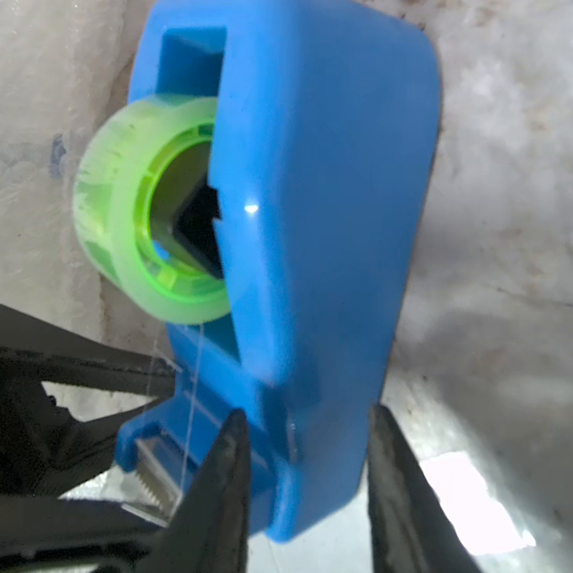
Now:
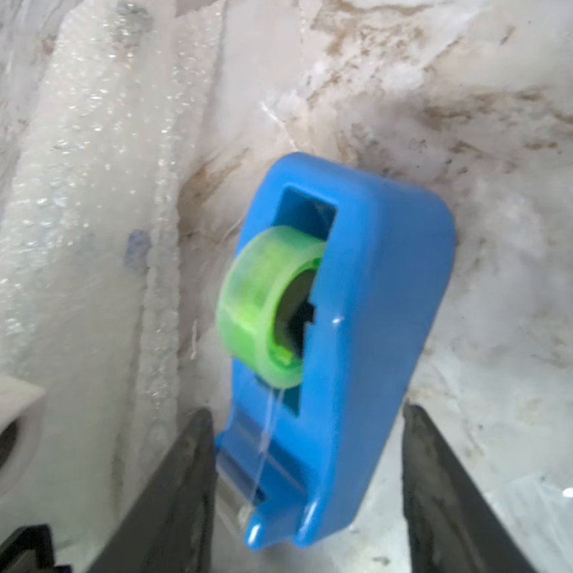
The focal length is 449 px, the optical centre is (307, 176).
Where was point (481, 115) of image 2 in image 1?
out of view
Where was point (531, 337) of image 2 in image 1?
[498, 263]
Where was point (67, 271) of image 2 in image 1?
out of view
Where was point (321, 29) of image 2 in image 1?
out of view
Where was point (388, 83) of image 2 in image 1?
out of view
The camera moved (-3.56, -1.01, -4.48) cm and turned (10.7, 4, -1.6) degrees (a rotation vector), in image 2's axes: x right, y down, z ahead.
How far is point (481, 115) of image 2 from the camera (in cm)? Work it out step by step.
In image 1: out of view, so can't triangulate
Depth: about 16.0 cm
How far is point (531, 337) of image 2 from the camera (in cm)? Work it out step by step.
In image 1: (498, 263)
Lens distortion: small, but non-square pixels can throw off triangulation
Depth: about 13.8 cm
